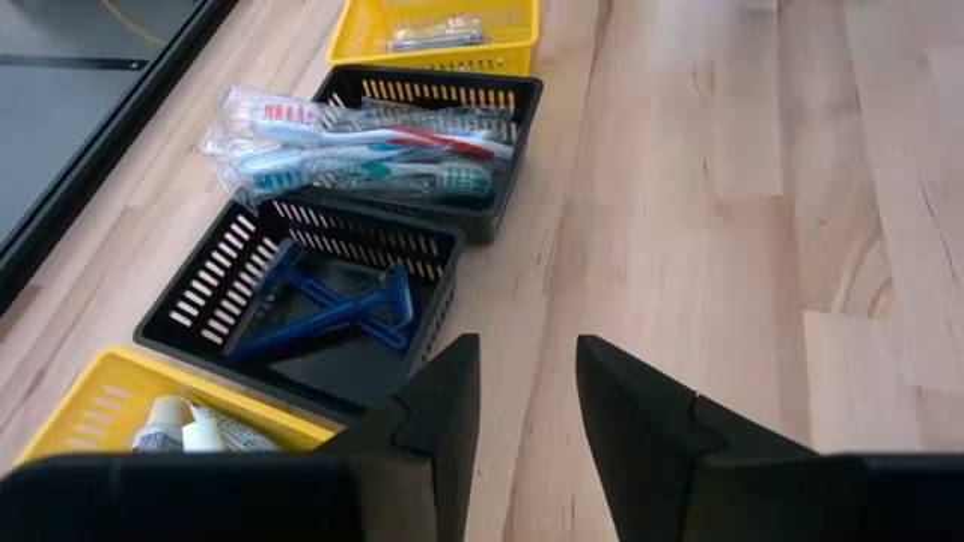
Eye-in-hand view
Robot self-check: advance 10 inches in gripper direction; still short of the black basket near (336, 377)? -> no
Do we move right or left to line up with the black basket near (336, 377)? Tell me briefly. -> My answer: left.
Should the gripper go up or down in the onboard camera view so it's aimed squarely at the black basket near (336, 377)? Tell me briefly. -> Down, in the camera frame.
